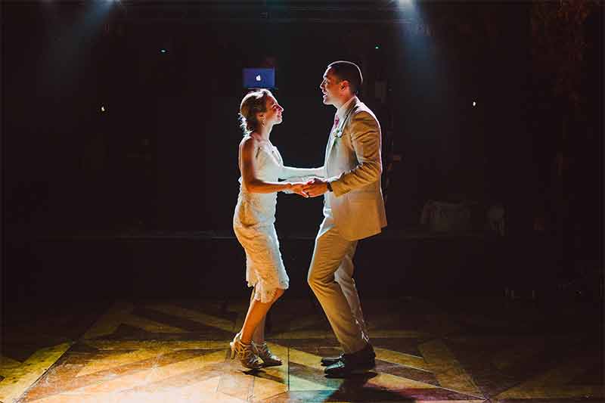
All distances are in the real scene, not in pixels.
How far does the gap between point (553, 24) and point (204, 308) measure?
4.30 metres

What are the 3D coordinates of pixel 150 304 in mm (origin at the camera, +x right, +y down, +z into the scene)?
(-1513, 1026, 6238)

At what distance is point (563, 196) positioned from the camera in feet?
21.6

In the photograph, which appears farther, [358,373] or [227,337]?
[227,337]

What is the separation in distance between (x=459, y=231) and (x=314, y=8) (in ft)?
10.2

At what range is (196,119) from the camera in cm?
829

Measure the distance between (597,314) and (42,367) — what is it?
461 centimetres

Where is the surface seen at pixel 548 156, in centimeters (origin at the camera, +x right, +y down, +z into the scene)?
(239, -43, 607)

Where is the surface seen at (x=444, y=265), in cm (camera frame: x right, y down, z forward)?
(152, 69, 670)

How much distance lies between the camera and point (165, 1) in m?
7.09

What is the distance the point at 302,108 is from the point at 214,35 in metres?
1.47

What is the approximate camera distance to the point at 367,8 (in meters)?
7.20

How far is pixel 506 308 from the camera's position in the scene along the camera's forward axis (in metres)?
5.97

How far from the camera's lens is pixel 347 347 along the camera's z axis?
416 cm

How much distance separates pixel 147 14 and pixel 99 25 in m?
0.92

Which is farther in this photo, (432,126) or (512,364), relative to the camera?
(432,126)

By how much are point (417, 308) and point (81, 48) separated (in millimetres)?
5870

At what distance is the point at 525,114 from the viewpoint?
5.81 metres

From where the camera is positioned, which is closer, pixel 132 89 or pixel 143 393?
pixel 143 393

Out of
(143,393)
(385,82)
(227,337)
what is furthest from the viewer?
(385,82)

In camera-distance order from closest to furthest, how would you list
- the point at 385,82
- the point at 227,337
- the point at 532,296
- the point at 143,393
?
the point at 143,393, the point at 227,337, the point at 532,296, the point at 385,82

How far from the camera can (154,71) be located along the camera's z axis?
8.35 metres

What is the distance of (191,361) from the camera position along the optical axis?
14.6 ft
